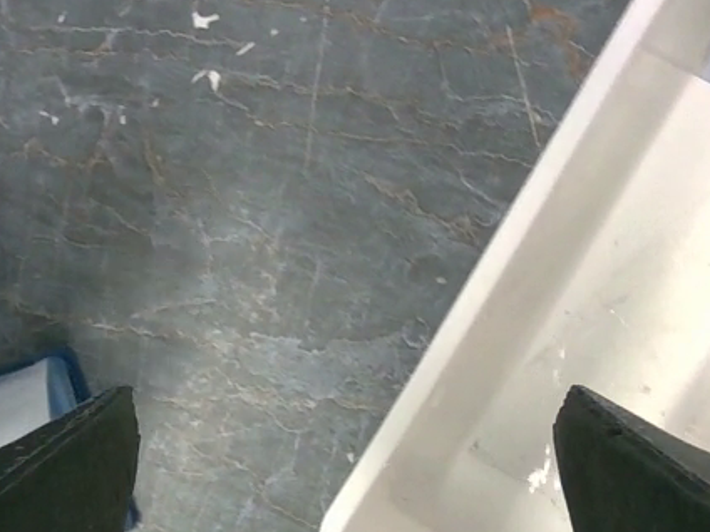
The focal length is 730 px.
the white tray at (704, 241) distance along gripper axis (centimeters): 9.8
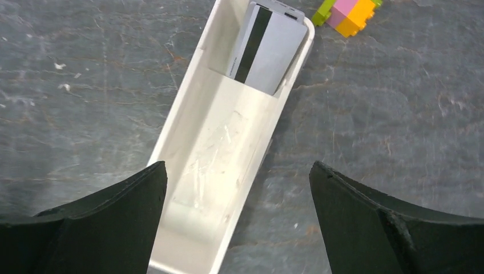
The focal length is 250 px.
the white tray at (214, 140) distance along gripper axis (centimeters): 9.7
